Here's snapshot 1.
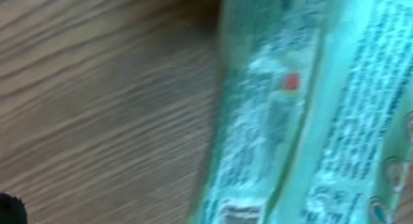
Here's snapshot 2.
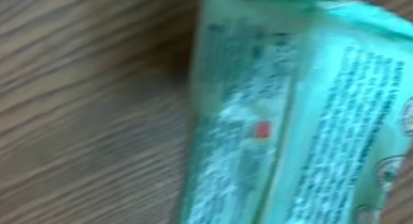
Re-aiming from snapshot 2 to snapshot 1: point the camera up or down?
down
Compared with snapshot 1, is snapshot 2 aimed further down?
no
